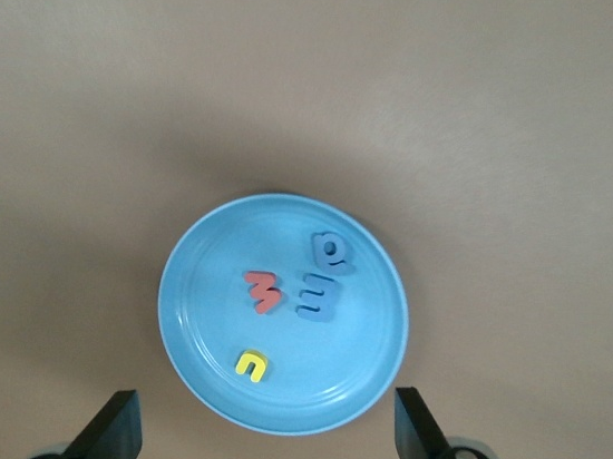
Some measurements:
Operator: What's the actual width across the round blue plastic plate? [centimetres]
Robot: 19.5 centimeters.
